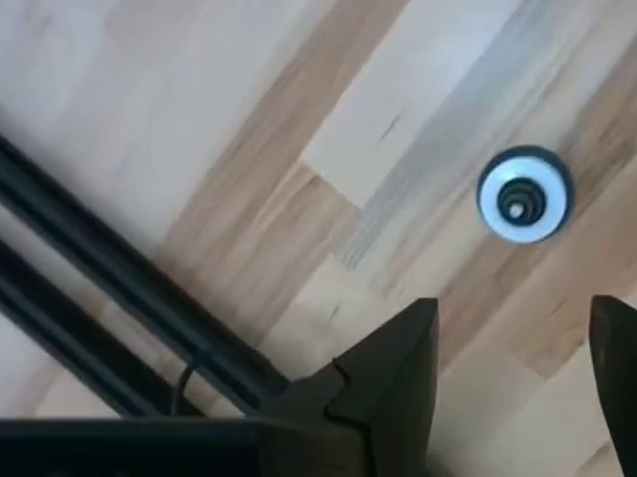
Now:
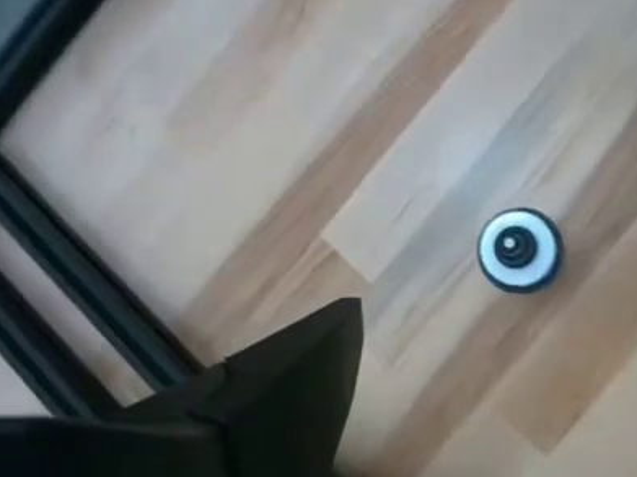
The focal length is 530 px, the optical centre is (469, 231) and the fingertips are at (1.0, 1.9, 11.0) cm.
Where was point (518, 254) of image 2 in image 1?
[525, 216]
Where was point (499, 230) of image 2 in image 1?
[502, 183]
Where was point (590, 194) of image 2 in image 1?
[602, 107]
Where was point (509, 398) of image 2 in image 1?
[509, 325]
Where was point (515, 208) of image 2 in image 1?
[520, 149]
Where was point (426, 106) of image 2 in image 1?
[412, 1]
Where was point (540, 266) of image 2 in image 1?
[547, 224]
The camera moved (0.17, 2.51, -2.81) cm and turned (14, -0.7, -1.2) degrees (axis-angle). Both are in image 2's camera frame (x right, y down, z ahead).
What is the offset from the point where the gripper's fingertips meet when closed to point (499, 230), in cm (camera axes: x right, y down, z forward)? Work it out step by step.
Match in image 1: (502, 183)
Lens distortion: small
With the camera's turn undone = (502, 183) rotated by (-14, 0.7, 1.2) degrees = (508, 314)
Disparity in y = 314 - 230 = 84 px
Pixels from centre = 314 - 231 = 83 px
Depth = (focal length * move down - pixels from centre * move ahead) / disparity = (530 * 2.51 - 83 * (-2.81)) / 84 = (1330.3 - (-233.23)) / 84 = 1563.53 / 84 = 18.6 cm
Right of the camera = (x - centre x) * depth / focal length = (499 - 469) * 18.6 / 530 = 1.1 cm
Down from the camera = (y - centre y) * depth / focal length = (230 - 231) * 18.6 / 530 = 0.0 cm
From the fingertips = (right, down, depth) - fingertips = (1.1, 0.0, 18.6) - (1.0, 1.9, 11.0) = (0.1, -1.9, 7.6) cm
Between the fingers? no
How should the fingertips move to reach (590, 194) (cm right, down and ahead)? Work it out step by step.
Match in image 1: (602, 107)
Lens distortion: small
With the camera's turn undone = (602, 107) rotated by (-14, 0.7, 1.2) degrees = (607, 241)
Disparity in y = 241 - 194 = 47 px
Pixels from centre = 241 - 231 = 10 px
Depth = (focal length * move down - pixels from centre * move ahead) / disparity = (530 * 2.51 - 10 * (-2.81)) / 47 = (1330.3 - (-28.1)) / 47 = 1358.4 / 47 = 28.9 cm
Right of the camera = (x - centre x) * depth / focal length = (590 - 469) * 28.9 / 530 = 6.6 cm
Down from the camera = (y - centre y) * depth / focal length = (194 - 231) * 28.9 / 530 = -2.0 cm
From the fingertips = (right, down, depth) - fingertips = (6.6, -2.0, 28.9) - (1.0, 1.9, 11.0) = (5.6, -3.9, 17.9) cm
Between the fingers? no
